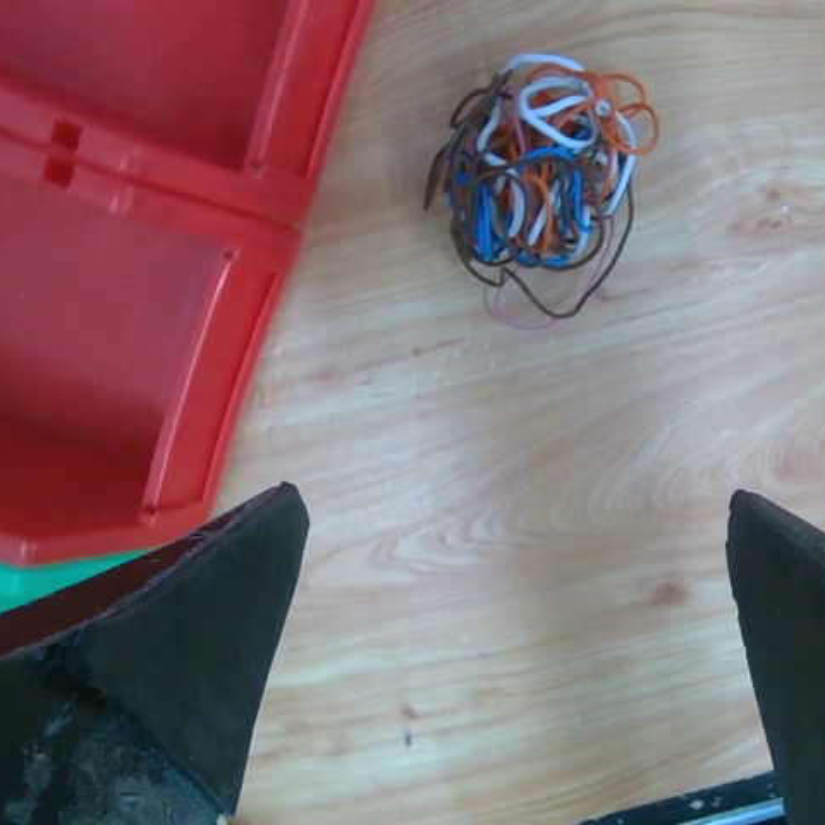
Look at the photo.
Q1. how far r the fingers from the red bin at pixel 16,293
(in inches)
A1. 9.1 inches

